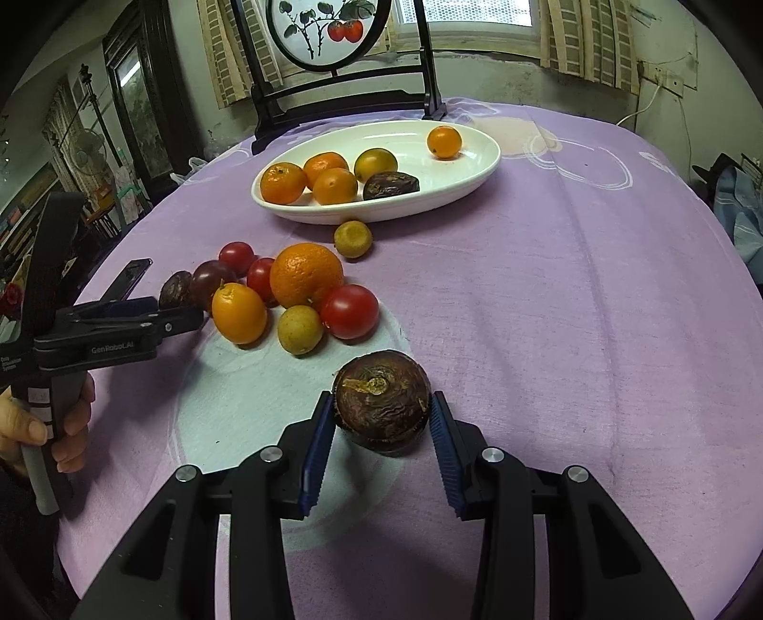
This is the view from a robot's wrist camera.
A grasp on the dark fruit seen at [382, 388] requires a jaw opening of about 4 cm.
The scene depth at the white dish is 18 cm.
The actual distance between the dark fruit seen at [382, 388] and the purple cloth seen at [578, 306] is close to 13 cm.
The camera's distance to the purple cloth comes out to 15 cm.
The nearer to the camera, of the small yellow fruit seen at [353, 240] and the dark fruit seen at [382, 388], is the dark fruit.
